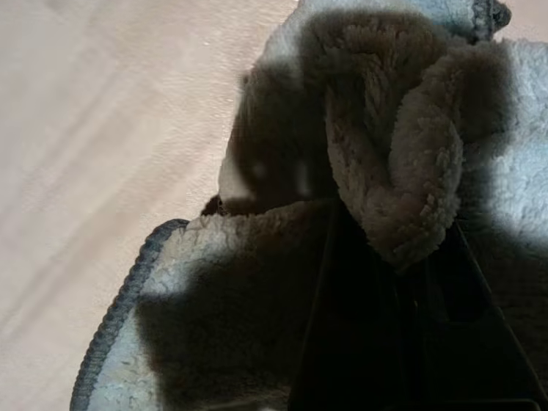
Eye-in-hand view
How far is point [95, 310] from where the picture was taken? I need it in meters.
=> 0.174 m
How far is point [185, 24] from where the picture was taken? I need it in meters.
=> 0.155 m
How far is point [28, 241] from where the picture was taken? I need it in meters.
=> 0.174 m
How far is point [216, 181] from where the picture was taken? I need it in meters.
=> 0.161 m
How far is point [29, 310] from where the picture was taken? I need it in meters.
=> 0.177 m
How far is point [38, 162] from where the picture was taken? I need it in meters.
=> 0.169 m
